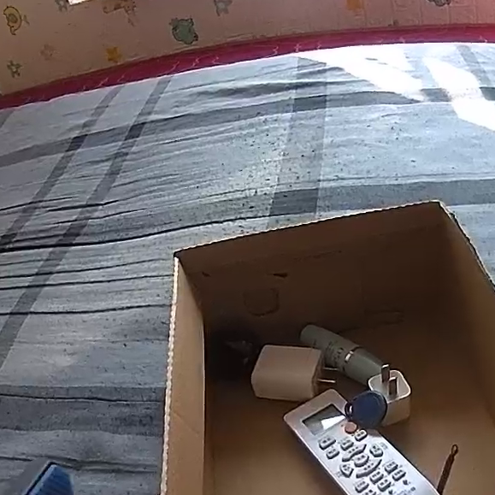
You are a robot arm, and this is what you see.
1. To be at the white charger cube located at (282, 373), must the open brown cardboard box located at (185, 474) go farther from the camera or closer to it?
farther
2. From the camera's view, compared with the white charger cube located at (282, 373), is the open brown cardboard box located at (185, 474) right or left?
left
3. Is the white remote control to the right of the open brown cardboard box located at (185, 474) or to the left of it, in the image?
right
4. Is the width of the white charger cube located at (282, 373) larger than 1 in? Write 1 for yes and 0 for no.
1
